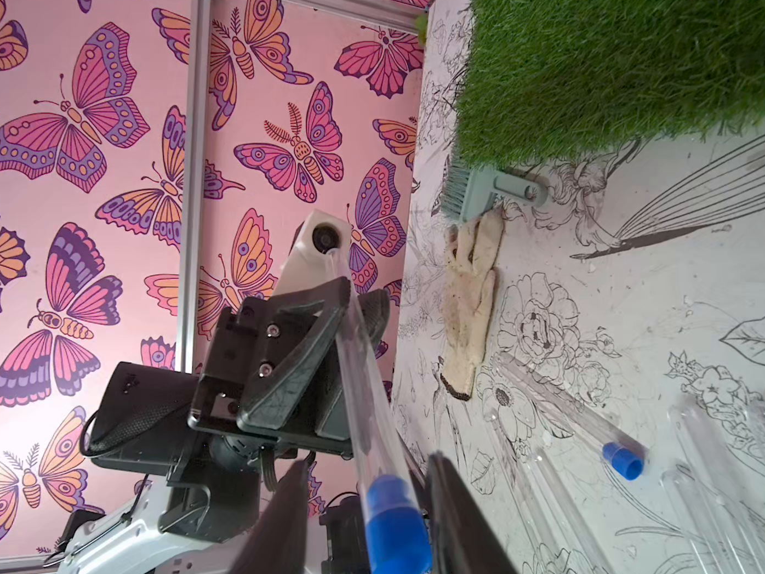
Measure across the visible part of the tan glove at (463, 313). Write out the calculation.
Physical size ~ 20.8 cm
Endpoints: (452, 394), (478, 217)
Size in pixels = sqrt((478 - 452)**2 + (394 - 217)**2) = 179 px
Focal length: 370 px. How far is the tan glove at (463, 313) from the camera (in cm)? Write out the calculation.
Depth = focal length * physical size / size in pixels = 370 * 20.8 / 179 = 43.0 cm
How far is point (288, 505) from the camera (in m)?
0.08
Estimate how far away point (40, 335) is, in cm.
65.2
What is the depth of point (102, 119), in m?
0.63
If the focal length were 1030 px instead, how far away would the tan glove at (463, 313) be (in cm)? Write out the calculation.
Depth = focal length * physical size / size in pixels = 1030 * 20.8 / 179 = 119.7 cm
